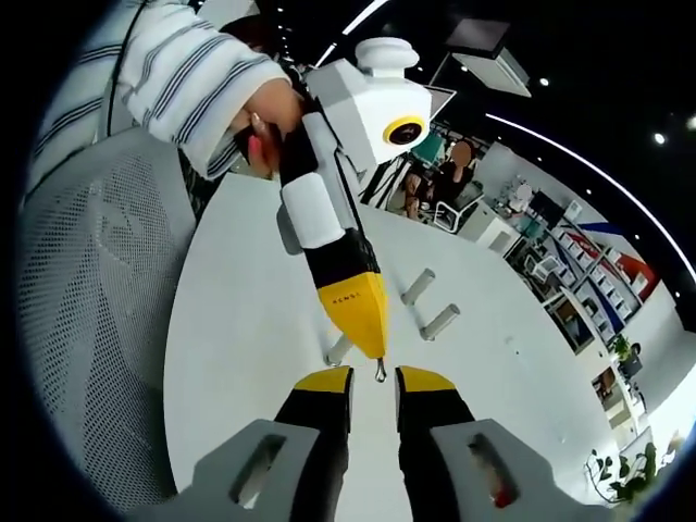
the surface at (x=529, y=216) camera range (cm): 324.4
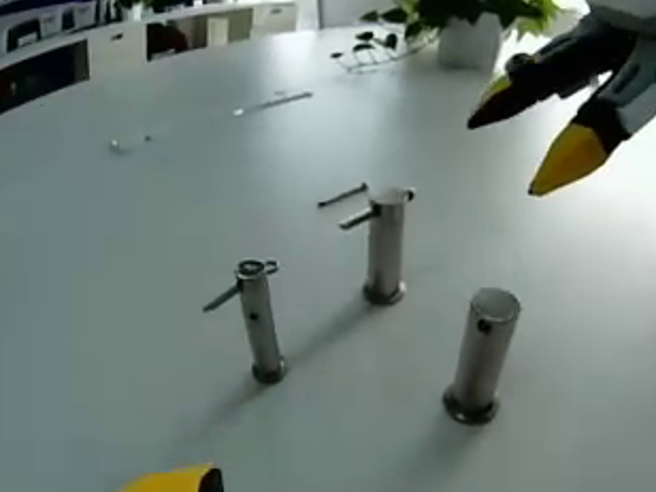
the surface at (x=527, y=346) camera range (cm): 22.6
